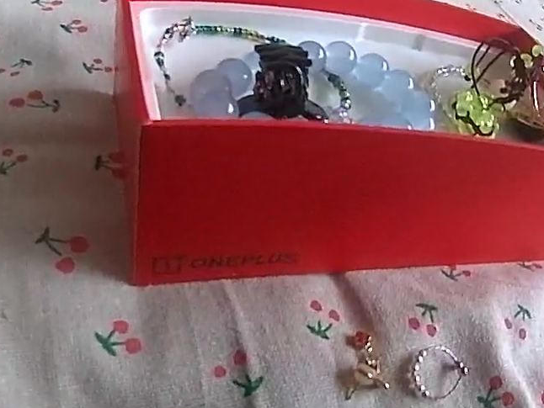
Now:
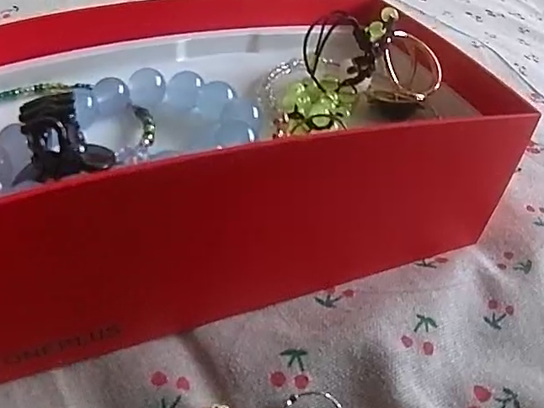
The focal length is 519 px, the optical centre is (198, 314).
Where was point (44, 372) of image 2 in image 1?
[216, 280]
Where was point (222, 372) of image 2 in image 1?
[369, 309]
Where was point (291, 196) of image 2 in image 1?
[460, 183]
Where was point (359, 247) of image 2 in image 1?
[485, 238]
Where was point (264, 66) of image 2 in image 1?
[426, 65]
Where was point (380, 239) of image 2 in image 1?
[501, 235]
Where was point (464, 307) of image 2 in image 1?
out of view
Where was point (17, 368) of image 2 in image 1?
[197, 272]
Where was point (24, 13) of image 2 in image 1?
out of view
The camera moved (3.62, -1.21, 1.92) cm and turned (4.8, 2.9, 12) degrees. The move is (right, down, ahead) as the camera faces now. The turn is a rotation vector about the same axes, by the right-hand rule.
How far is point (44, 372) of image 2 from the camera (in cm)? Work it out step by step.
In image 1: (216, 280)
Lens distortion: too large to triangulate
Estimated depth ≈ 12.7 cm
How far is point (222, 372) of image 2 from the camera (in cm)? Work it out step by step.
In image 1: (369, 309)
Lens distortion: too large to triangulate
Estimated depth ≈ 13.2 cm
